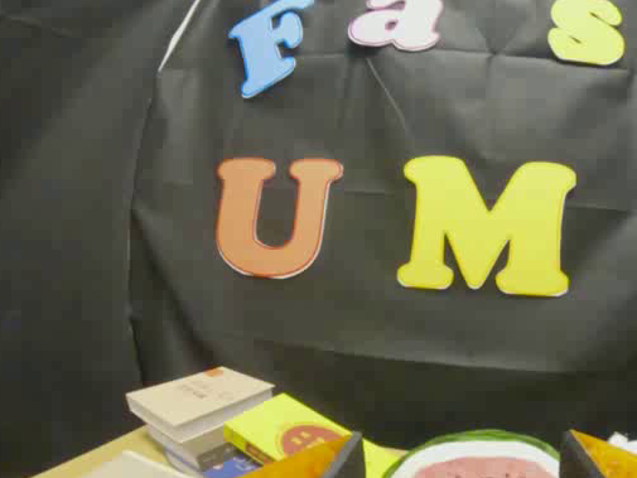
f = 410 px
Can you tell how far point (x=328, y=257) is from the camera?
Approximately 88.1 cm.
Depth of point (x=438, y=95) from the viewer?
Approximately 81.2 cm.
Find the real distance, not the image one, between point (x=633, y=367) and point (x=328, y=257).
Approximately 70.7 cm.
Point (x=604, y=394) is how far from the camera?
Approximately 61.8 cm.
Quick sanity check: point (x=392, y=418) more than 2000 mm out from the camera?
No.
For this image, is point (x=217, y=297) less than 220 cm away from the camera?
Yes.
